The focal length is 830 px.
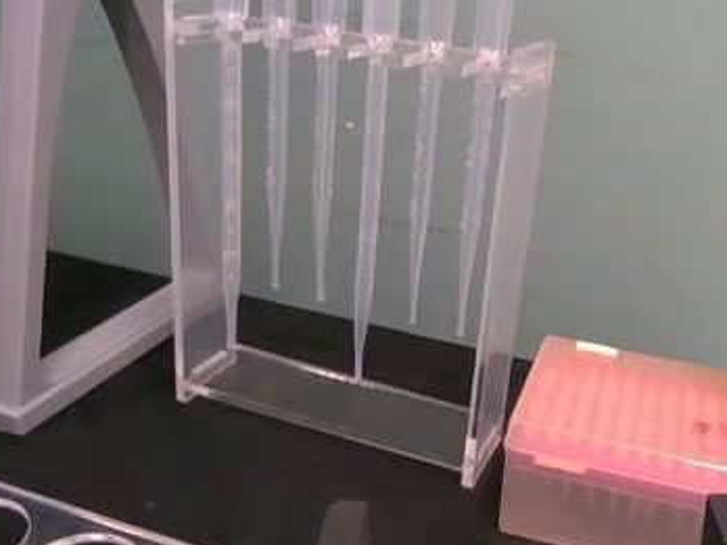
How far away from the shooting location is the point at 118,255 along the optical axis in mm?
970

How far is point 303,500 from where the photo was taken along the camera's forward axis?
351 millimetres

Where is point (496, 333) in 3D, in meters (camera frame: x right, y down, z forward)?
(0.058, 0.026, 0.353)

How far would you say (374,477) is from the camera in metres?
0.366

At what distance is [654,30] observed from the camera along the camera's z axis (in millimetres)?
642

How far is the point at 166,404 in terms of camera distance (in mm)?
416

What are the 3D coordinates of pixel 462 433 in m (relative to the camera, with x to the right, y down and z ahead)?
(0.048, 0.077, 0.393)

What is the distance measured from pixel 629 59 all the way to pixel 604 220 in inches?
5.66

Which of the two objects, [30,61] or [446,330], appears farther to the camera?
[446,330]

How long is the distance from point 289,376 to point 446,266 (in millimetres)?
388

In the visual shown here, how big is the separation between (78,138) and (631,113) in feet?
1.916

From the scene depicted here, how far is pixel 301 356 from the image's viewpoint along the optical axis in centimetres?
45.8

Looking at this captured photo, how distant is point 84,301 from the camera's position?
1.706 ft

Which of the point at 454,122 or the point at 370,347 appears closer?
the point at 370,347

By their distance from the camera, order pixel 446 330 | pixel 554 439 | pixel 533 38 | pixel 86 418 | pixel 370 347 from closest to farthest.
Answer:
pixel 554 439 → pixel 86 418 → pixel 370 347 → pixel 533 38 → pixel 446 330

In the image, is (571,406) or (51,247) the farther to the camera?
(51,247)

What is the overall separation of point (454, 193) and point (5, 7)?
0.474 meters

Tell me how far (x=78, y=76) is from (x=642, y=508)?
2.512ft

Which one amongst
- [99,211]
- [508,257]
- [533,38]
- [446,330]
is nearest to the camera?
[508,257]

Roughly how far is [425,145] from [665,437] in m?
0.156

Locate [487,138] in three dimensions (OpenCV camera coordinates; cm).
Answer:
(5.1, -5.5, 33.4)

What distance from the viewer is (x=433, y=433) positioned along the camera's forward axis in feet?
1.287

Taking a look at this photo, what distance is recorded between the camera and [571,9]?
0.662 metres
